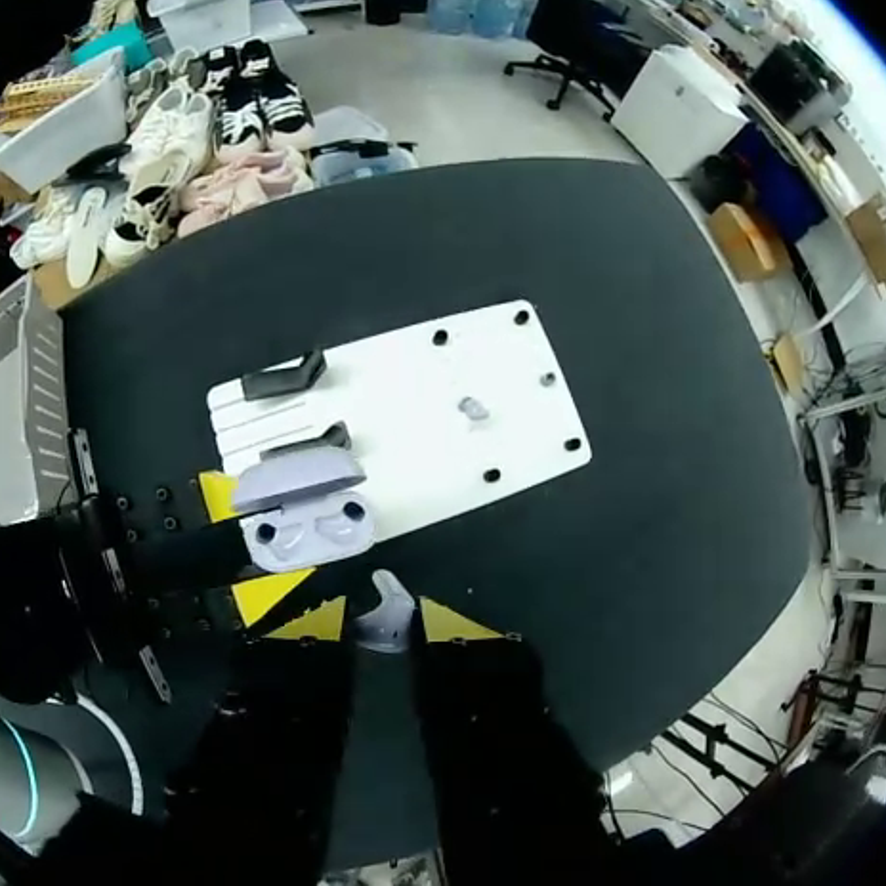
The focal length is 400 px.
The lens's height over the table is 32.0 cm.
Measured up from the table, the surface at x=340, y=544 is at 17.3 cm.
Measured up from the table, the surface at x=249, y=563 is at 16.7 cm.
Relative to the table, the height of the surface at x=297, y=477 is 19.0 cm.
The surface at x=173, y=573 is 16.7 cm above the table.
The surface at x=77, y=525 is 17.9 cm above the table.
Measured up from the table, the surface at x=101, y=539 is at 17.5 cm.
